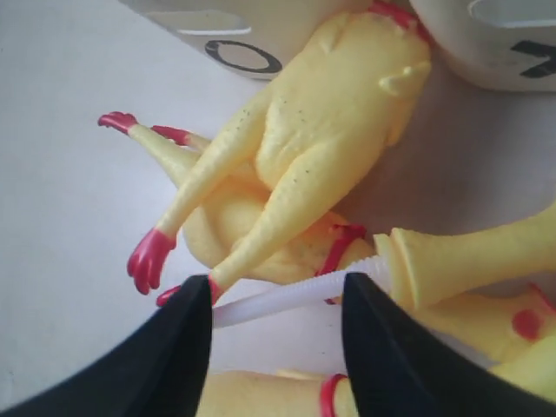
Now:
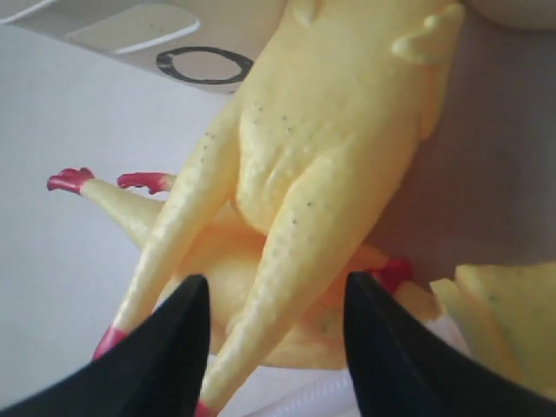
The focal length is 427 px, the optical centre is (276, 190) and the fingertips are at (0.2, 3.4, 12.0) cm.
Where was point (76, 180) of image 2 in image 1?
[124, 122]
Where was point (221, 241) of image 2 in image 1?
[236, 188]
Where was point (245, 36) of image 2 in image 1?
[279, 46]
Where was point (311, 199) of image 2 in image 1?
[308, 168]
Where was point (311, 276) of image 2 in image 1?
[300, 217]
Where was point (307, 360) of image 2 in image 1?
[285, 276]
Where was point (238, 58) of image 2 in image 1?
[269, 57]
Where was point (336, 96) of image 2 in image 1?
[337, 105]
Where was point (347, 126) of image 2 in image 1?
[341, 126]
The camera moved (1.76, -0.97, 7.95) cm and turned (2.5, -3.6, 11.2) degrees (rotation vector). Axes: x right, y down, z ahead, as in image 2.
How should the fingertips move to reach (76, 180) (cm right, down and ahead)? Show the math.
In image 1: (124, 122)
Lens distortion: small
With the camera's turn undone = (124, 122) rotated by (-2.5, 3.6, -11.2) degrees = (146, 169)
Shift in x = 146 - 76 = 70 px
Pixels from centre = 146 - 276 = -130 px
Depth = (focal length · move right - pixels from centre · move ahead) / shift = (427 · 1.76 - (-130) · 7.95) / 70 = (751.52 - (-1033.5)) / 70 = 1785.02 / 70 = 25.5 cm
Right of the camera = (x - centre x) · depth / focal length = (76 - 276) · 25.5 / 427 = -11.9 cm
Down from the camera = (y - centre y) · depth / focal length = (180 - 190) · 25.5 / 427 = -0.6 cm
Offset = (right, down, depth) - fingertips = (-11.9, -0.6, 25.5) - (0.2, 3.4, 12.0) = (-12.1, -4.0, 13.5) cm
Between the fingers? no
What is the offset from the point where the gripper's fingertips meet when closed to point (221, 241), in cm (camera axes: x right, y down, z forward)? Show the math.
In image 1: (236, 188)
Lens distortion: small
With the camera's turn undone = (236, 188) rotated by (-2.5, 3.6, -11.2) degrees = (265, 212)
Shift in x = 265 - 221 = 44 px
Pixels from centre = 265 - 276 = -11 px
Depth = (focal length · move right - pixels from centre · move ahead) / shift = (427 · 1.76 - (-11) · 7.95) / 44 = (751.52 - (-87.45)) / 44 = 838.97 / 44 = 19.1 cm
Right of the camera = (x - centre x) · depth / focal length = (221 - 276) · 19.1 / 427 = -2.5 cm
Down from the camera = (y - centre y) · depth / focal length = (241 - 190) · 19.1 / 427 = 2.3 cm
Offset = (right, down, depth) - fingertips = (-2.5, 2.3, 19.1) - (0.2, 3.4, 12.0) = (-2.7, -1.1, 7.1) cm
Between the fingers? no
